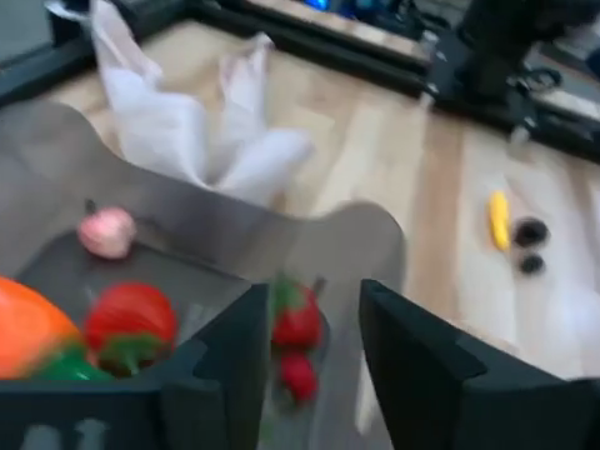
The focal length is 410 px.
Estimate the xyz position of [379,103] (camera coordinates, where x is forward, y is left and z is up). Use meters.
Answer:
(0.450, -0.086, 0.133)

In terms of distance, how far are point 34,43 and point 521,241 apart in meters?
2.36

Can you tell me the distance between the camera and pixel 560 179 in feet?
1.38

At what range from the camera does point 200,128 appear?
25.2 centimetres

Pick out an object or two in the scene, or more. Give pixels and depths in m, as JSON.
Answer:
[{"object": "carrot", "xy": [10, 328], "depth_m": 0.156}]

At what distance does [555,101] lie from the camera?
1.705ft

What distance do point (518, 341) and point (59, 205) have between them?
0.29m

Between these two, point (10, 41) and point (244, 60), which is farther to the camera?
point (10, 41)

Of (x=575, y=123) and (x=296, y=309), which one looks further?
(x=575, y=123)

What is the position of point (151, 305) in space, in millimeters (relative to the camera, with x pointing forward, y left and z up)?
(184, 69, -38)

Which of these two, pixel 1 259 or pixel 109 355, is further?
pixel 1 259

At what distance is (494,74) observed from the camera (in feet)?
1.45

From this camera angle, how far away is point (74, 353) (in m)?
0.16

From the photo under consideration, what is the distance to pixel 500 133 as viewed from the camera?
0.46 meters

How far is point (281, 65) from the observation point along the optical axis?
1.522ft

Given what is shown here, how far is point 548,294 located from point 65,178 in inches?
12.96

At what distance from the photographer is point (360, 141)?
387 millimetres

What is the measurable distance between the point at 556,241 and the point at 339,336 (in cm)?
22.9
